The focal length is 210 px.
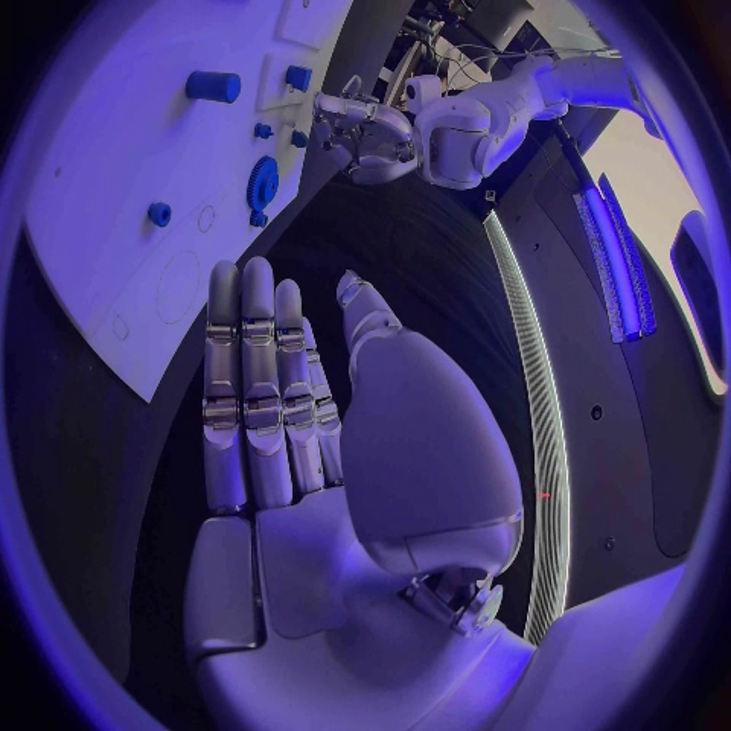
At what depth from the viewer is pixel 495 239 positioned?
214.9cm

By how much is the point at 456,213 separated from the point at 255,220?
2.54 m

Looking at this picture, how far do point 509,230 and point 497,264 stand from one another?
47.1 cm

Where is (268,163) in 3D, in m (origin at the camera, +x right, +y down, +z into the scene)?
(-0.113, -0.201, 0.192)

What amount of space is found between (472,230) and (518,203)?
821 mm

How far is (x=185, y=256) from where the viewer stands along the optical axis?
0.465 feet

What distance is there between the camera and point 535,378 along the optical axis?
1156mm

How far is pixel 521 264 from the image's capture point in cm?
163.3

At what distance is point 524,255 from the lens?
5.304ft

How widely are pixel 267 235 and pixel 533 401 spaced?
163.9 cm

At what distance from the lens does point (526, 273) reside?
154.9 cm

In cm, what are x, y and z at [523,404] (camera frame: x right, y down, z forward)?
(116.5, 22.0, 117.9)

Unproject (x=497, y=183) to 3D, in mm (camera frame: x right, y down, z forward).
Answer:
(1984, -2110, 2111)

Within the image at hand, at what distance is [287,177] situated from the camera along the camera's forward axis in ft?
0.91

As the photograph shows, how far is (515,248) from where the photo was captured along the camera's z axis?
1772mm

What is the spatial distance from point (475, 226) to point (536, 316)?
57.07 inches

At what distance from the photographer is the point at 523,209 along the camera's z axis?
5.796 ft
